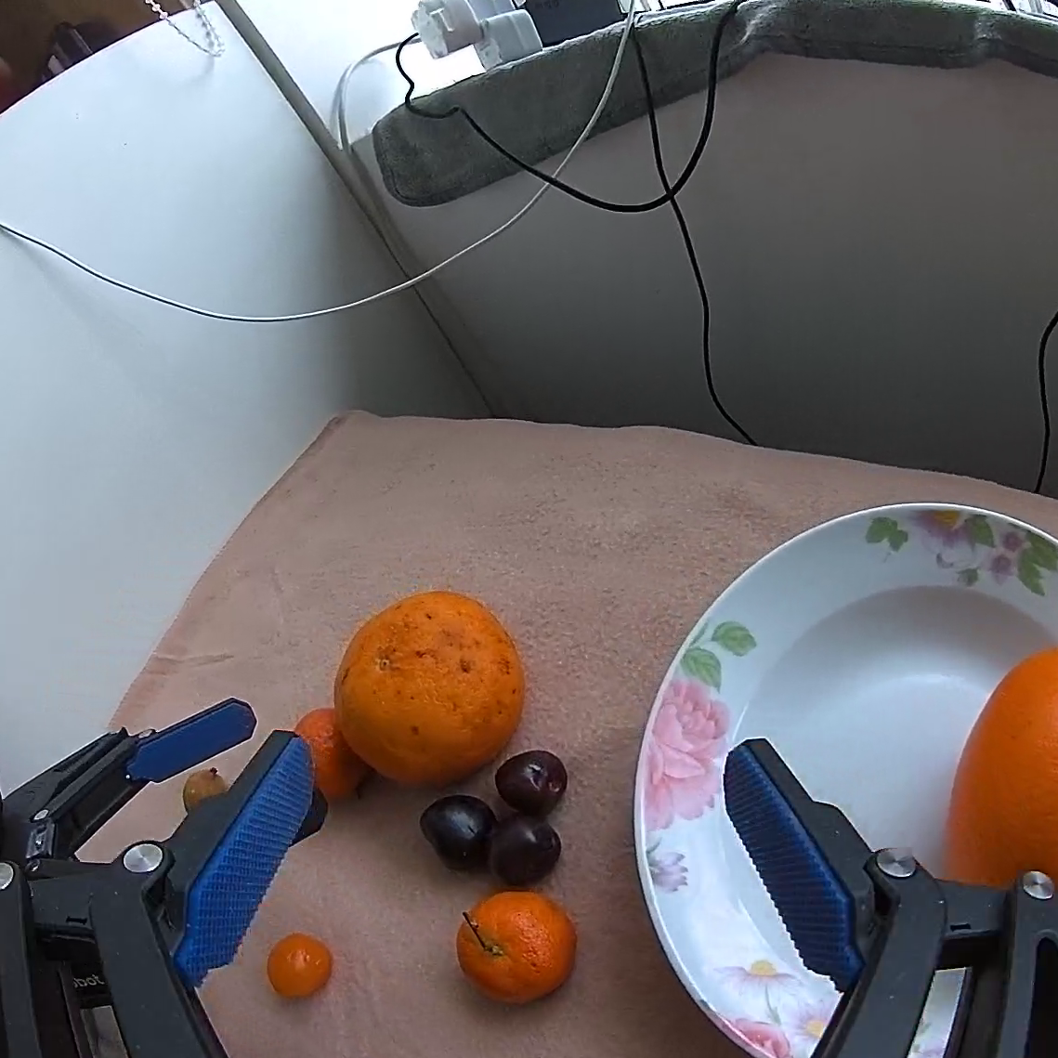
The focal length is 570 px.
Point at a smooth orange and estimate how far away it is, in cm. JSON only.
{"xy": [518, 941], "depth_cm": 14.4}
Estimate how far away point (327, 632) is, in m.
0.299
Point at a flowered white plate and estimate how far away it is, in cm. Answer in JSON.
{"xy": [859, 647], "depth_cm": 16.5}
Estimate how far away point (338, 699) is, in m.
0.204
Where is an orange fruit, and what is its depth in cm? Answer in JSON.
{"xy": [430, 681], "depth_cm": 18.9}
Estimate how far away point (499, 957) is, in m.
0.142
